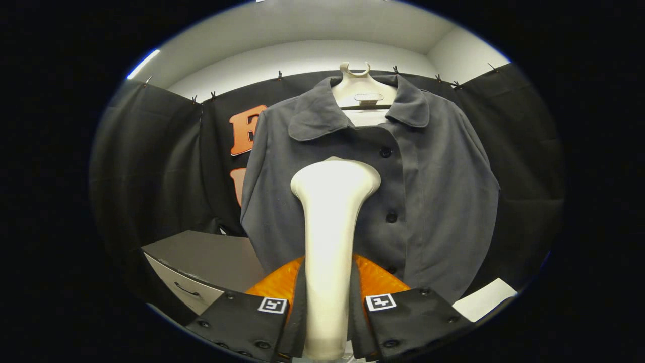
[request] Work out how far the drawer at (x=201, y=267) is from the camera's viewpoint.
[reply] 29.0 cm
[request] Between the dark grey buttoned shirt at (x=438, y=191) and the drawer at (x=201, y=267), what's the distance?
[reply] 56.4 cm
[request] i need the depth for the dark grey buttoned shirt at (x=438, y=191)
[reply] 21.5 cm
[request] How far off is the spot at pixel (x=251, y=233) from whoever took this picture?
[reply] 19.7 cm
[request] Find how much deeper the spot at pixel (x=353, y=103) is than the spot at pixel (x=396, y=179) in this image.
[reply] 4.5 cm
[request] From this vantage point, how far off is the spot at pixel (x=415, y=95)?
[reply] 21.7 cm
